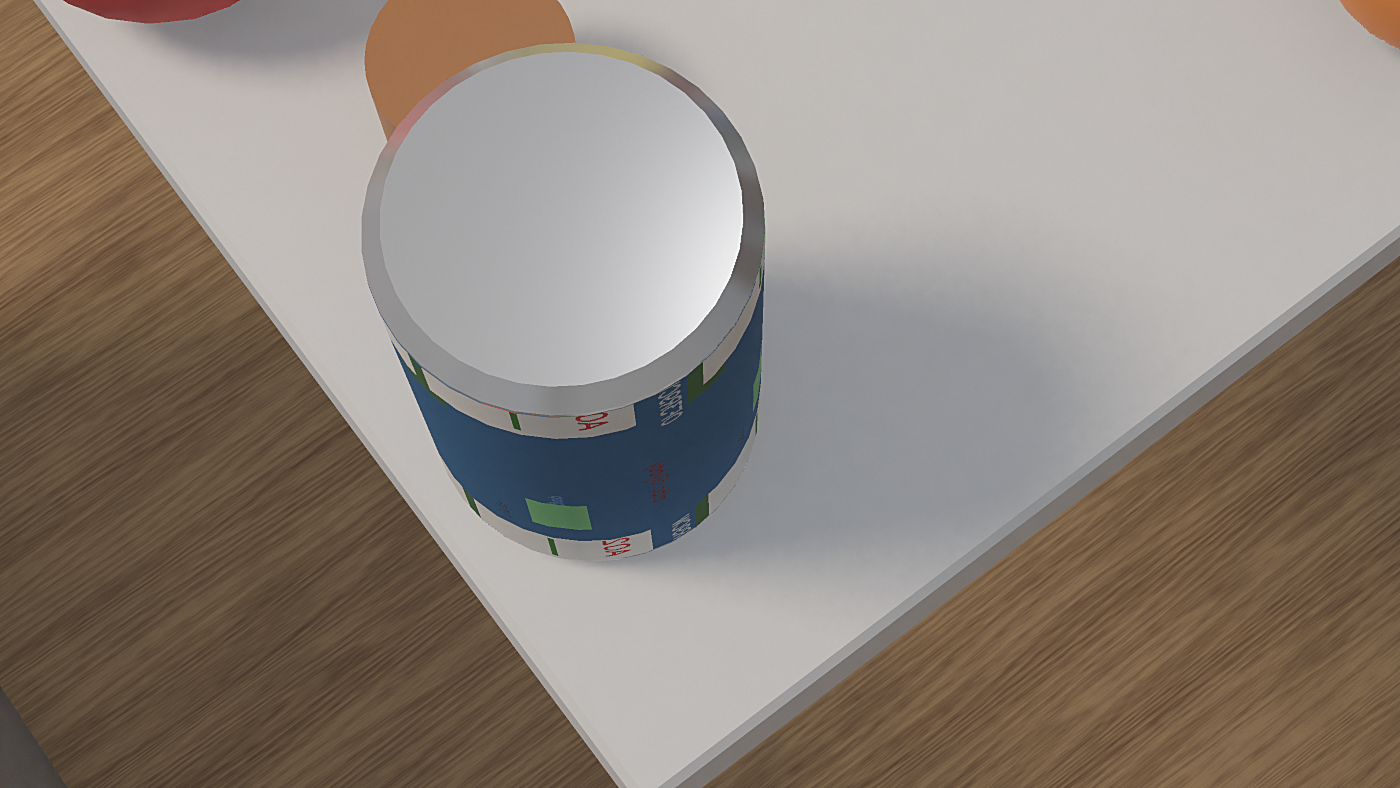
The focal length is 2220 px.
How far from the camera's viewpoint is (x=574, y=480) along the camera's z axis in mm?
432

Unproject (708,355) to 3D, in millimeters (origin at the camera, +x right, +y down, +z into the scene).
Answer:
(2, -7, 398)

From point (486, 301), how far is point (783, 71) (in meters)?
0.16

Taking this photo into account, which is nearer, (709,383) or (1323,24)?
(709,383)

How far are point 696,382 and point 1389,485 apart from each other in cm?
100.2

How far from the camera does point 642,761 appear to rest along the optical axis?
480mm

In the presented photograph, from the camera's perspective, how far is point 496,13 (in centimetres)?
50.1

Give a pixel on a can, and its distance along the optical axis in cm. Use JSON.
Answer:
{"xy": [575, 294], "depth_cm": 39.7}

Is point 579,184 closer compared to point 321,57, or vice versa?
point 579,184

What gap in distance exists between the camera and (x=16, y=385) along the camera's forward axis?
135.2 cm

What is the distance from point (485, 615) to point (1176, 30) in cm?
83.1

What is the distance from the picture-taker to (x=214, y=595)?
130.7 cm

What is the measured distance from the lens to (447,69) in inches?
19.54

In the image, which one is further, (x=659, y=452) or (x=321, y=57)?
(x=321, y=57)

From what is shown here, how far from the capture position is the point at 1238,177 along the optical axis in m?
0.52

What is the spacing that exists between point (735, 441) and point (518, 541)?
0.06m

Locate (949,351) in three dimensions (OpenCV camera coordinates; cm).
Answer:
(5.7, -1.0, 50.9)

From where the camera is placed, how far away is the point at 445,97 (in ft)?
1.35
